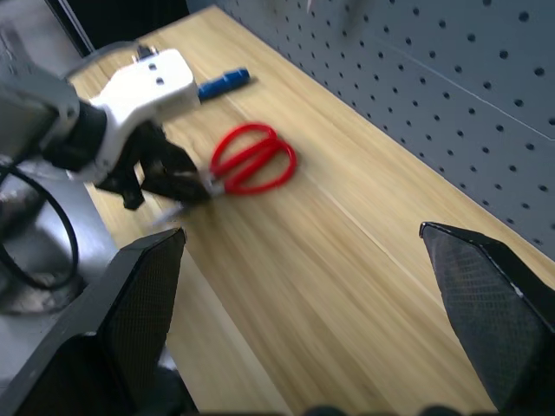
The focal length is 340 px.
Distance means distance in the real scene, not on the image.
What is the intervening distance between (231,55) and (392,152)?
0.264 metres

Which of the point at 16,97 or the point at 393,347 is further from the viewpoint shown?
the point at 393,347

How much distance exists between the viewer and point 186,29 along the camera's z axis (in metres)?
0.521

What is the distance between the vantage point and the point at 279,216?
328 mm

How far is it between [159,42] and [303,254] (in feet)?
1.356

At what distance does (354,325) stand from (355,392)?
0.155ft

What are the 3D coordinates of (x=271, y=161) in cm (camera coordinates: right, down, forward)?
(-0.1, -4.8, 36.4)

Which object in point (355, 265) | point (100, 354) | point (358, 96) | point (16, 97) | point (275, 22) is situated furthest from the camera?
point (275, 22)

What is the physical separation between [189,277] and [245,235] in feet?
0.209

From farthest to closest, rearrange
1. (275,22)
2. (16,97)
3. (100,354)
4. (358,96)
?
(275,22) → (358,96) → (16,97) → (100,354)

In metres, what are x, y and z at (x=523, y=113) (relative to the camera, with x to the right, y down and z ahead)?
(0.170, -0.064, 0.230)

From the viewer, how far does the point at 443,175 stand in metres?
0.323

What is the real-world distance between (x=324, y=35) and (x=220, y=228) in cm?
22.8

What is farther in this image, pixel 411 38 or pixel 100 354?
pixel 411 38

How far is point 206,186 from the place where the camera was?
35.0cm

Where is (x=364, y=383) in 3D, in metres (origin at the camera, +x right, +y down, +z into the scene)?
(0.067, 0.129, 0.249)

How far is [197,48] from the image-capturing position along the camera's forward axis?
490mm

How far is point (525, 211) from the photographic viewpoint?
27.0 centimetres

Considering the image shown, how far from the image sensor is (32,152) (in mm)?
220

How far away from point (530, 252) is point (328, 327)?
178mm

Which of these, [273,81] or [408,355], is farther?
[273,81]

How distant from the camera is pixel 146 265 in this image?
0.078 meters

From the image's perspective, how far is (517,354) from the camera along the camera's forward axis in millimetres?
65
